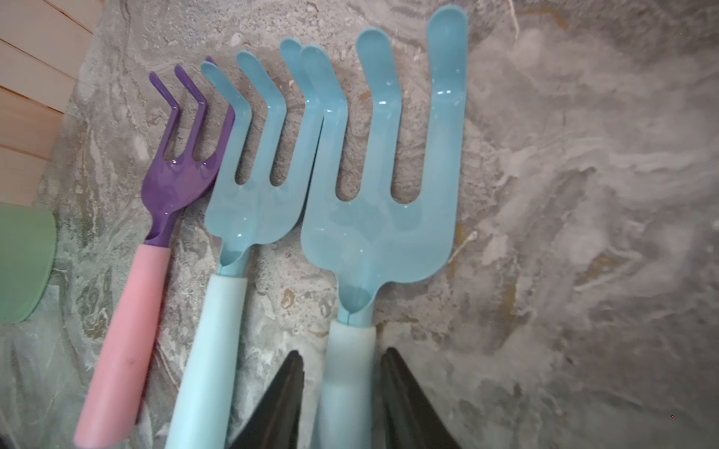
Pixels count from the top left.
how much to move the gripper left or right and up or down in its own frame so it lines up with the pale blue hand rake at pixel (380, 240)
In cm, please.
Move the gripper 1.4 centimeters right and 3.6 centimeters up.

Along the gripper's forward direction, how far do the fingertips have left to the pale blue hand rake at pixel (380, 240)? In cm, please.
2.6 centimeters in the pointing direction.

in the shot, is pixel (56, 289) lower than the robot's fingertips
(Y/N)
N.

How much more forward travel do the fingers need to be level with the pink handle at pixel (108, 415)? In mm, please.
12 millimeters along the approach axis.

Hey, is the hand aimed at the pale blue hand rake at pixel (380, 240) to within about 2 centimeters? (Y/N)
N.

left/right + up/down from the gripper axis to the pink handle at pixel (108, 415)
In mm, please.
To center the pink handle at pixel (108, 415) on the tool axis, the gripper moves 126 millimeters left and 58 millimeters down.

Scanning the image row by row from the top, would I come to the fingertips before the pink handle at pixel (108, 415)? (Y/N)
Y.

